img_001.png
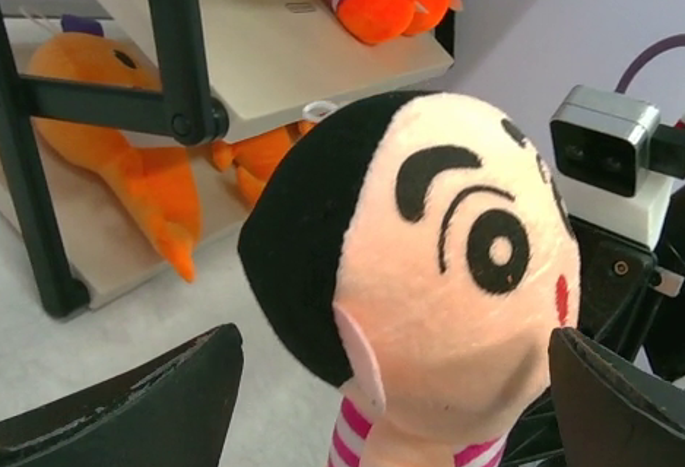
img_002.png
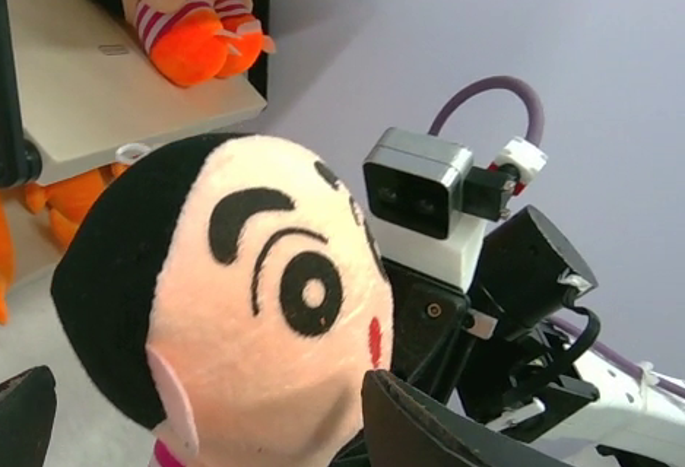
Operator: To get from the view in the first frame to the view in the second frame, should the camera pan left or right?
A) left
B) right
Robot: B)
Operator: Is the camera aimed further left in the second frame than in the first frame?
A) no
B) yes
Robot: A)
